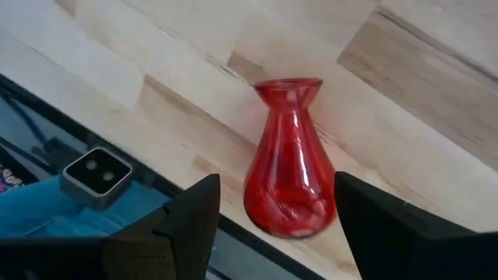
how much further does the gripper need to advance to be level with the red vase at column 289, row 203
3.5cm.
Determine whether the gripper is lined up with the red vase at column 289, row 203 to a tolerance of 2cm.
No.
